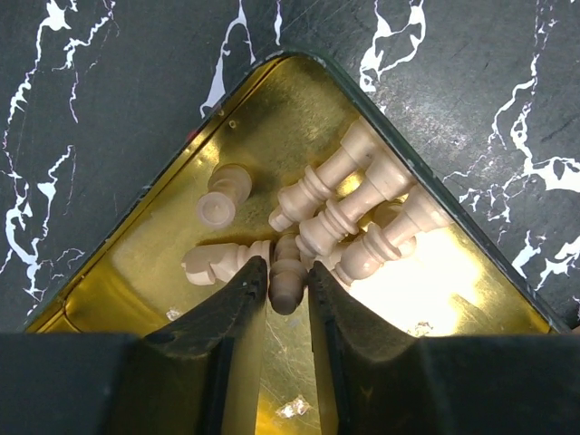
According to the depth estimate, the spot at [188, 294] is 18.1 centimeters from the camera.
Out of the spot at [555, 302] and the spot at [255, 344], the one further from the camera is the spot at [555, 302].
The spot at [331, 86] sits 14.5 centimeters from the camera.
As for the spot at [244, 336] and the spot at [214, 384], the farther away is the spot at [244, 336].
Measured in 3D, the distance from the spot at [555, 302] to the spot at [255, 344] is 14.8 centimeters.
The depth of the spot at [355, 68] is 14.5 centimeters.
